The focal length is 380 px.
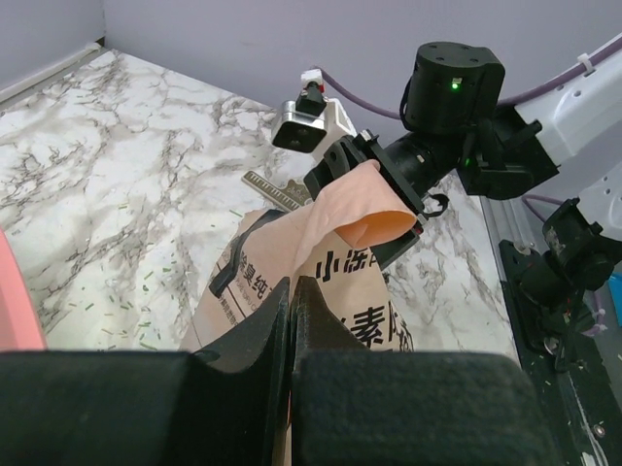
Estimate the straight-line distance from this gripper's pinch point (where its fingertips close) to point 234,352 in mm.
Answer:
74

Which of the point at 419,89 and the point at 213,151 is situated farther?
the point at 213,151

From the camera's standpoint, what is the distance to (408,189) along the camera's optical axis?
0.991 feet

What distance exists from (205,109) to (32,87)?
236mm

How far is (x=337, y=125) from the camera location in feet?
1.05

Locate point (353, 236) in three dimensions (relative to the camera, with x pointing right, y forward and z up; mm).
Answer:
(15, 149, 1)

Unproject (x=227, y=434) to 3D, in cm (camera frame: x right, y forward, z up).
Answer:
(-1.1, 4.7, -2.4)

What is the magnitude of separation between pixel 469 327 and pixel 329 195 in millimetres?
385

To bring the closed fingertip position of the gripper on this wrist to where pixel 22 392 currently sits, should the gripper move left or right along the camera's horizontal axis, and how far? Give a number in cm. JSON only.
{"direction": "left", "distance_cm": 1.7}

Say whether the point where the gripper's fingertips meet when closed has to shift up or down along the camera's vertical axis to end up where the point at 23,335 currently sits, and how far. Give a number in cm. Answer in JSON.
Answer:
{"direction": "down", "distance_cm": 4.1}

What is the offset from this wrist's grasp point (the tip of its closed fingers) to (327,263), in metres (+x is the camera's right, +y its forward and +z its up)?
(0.012, 0.001, 0.008)

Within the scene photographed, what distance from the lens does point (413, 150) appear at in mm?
336

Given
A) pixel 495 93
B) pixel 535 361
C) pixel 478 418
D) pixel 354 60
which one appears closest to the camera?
pixel 478 418

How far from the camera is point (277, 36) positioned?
2.125 ft

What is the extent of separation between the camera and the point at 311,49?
0.65 meters

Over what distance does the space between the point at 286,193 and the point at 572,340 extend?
0.43 meters

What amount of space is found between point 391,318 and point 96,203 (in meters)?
0.38

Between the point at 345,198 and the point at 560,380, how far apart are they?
1.489ft

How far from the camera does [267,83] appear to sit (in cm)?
70.4

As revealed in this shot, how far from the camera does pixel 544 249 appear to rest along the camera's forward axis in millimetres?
638

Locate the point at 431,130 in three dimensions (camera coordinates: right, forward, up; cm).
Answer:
(10.1, 32.8, 9.3)

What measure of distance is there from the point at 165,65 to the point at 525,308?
2.418 feet

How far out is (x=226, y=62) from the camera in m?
0.69

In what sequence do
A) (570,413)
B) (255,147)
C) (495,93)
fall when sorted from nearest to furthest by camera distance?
(495,93) < (570,413) < (255,147)

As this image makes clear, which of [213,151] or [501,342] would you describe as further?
[213,151]

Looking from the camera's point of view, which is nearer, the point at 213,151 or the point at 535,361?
the point at 535,361

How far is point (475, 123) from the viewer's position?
326 millimetres
